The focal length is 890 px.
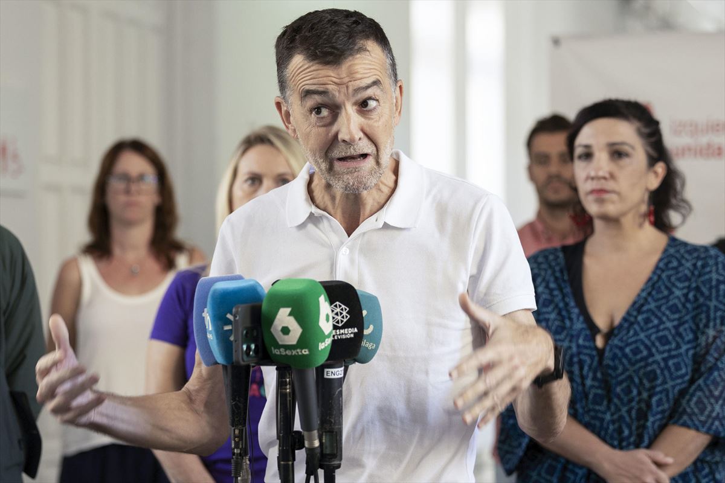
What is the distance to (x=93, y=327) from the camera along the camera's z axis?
3129 millimetres

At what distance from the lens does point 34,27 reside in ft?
12.6

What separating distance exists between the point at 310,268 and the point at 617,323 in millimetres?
1299

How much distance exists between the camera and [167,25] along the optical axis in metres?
4.64

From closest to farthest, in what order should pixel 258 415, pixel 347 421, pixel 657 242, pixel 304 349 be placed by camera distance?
pixel 304 349 → pixel 347 421 → pixel 258 415 → pixel 657 242

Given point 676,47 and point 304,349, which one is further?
point 676,47

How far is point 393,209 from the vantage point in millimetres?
1540

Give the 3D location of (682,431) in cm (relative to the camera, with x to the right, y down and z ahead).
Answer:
(87, 52, 242)

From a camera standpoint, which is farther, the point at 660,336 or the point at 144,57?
the point at 144,57

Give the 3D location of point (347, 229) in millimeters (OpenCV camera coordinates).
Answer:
(-28, -22, 1593)

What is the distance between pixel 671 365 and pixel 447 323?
1.19 meters

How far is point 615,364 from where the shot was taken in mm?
2465

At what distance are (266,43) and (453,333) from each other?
3.09 m

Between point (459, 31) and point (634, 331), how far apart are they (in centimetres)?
258

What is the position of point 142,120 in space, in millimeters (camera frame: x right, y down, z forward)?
(-1115, -613, 4512)

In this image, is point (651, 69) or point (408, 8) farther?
point (408, 8)

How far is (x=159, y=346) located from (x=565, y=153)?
177cm

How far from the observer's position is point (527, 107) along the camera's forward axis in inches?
199

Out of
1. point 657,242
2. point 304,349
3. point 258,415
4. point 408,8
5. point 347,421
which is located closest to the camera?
point 304,349

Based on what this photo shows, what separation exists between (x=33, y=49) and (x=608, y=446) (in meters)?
2.85

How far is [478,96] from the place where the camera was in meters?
4.86

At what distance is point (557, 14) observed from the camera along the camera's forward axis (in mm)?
4922

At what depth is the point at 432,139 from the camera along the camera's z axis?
14.9ft
